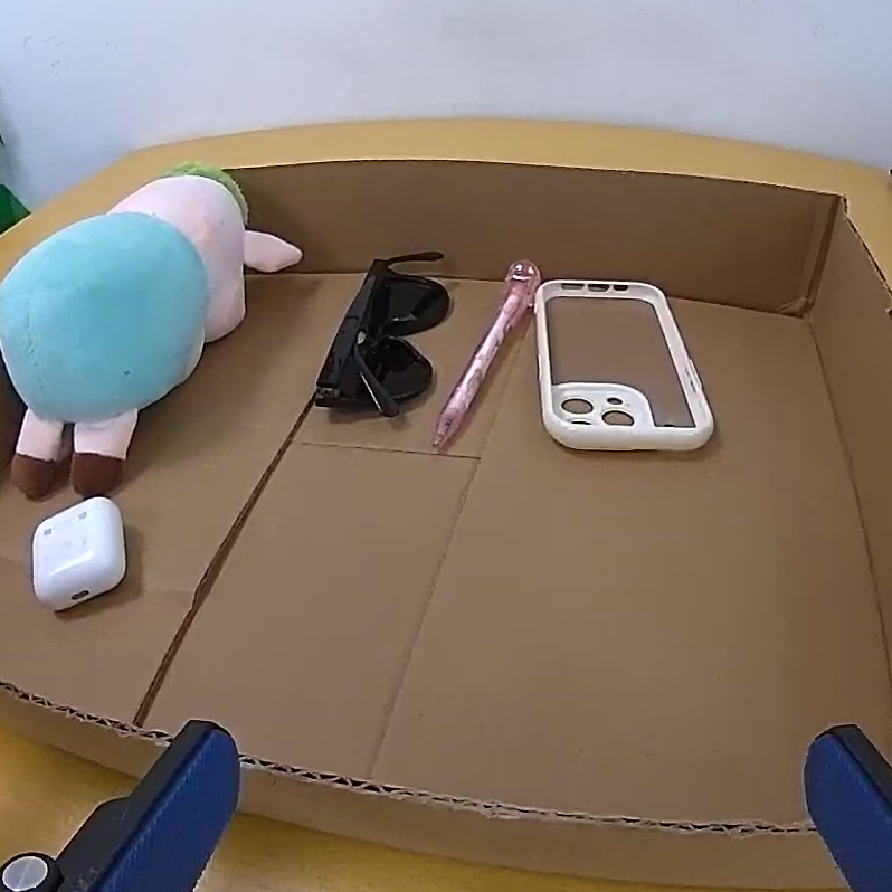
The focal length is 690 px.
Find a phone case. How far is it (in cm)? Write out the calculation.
Pixel: (615, 369)
Edge pixels: (539, 364), (693, 364)
Span in pixels = 693 − 539 = 154 px
Actual span ≈ 7.7 cm
Depth = focal length × actual span ÷ span in pixels = 690 × 7.7 ÷ 154 = 34.5 cm
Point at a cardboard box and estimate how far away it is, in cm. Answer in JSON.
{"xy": [509, 646], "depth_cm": 22.6}
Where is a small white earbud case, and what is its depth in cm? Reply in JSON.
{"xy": [81, 546], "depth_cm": 22.3}
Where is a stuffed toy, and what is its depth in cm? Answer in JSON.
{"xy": [112, 309], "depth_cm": 24.3}
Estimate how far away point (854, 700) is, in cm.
20.8
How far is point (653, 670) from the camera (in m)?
0.219
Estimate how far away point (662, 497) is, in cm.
27.4
